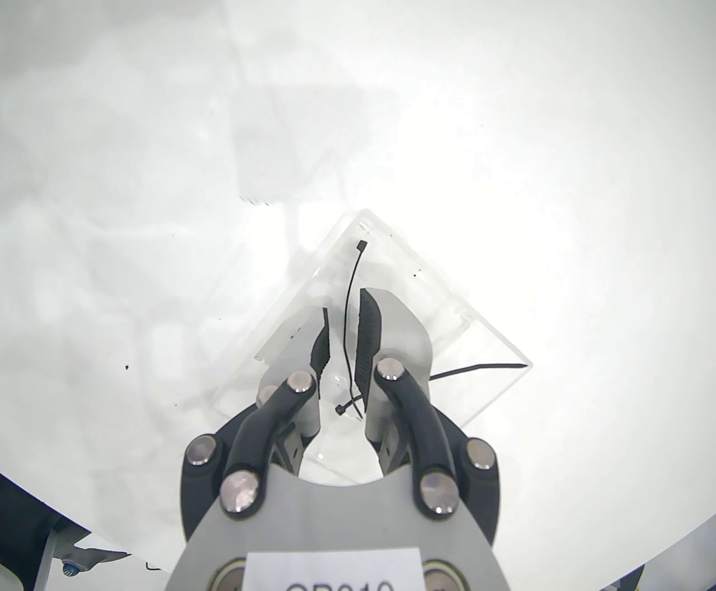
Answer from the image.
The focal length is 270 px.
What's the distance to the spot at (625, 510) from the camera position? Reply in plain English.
The spot at (625, 510) sits about 9.4 in away.
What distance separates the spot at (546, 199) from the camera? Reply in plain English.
5.2 in.
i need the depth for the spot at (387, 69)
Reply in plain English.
I'd estimate 4.3 in.
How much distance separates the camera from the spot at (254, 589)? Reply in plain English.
That's 1.9 in.
